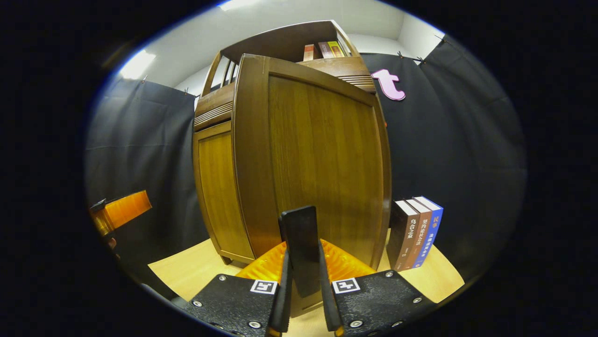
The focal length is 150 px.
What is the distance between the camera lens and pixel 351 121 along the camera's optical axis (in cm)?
22.3

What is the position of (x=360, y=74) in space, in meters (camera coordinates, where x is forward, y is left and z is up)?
(0.271, -0.147, 0.271)

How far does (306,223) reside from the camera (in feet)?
0.418

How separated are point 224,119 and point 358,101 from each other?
14.39 inches

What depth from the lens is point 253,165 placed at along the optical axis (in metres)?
0.142

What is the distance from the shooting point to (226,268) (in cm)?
45.9

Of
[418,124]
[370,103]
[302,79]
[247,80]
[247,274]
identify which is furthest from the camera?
[418,124]

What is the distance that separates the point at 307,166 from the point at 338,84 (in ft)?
0.554

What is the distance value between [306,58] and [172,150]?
3.943 feet

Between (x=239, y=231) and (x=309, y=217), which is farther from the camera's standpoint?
(x=239, y=231)

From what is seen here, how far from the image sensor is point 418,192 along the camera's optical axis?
0.675 meters

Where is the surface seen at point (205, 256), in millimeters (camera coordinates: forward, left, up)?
(530, 481, -483)

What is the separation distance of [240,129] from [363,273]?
17.1 centimetres

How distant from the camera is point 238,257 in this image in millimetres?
433

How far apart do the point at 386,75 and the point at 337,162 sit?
102.0 cm

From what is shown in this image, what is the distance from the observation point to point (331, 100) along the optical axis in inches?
7.76

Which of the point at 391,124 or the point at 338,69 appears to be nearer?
the point at 338,69

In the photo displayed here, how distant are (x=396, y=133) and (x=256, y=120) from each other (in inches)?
33.54

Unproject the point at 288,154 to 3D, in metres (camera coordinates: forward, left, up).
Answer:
(0.164, 0.013, 0.022)

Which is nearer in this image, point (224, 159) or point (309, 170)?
point (309, 170)

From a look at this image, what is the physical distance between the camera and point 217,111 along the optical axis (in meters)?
0.387

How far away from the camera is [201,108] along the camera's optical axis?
408 mm

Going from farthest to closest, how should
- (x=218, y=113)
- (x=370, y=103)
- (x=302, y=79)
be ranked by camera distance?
1. (x=218, y=113)
2. (x=370, y=103)
3. (x=302, y=79)
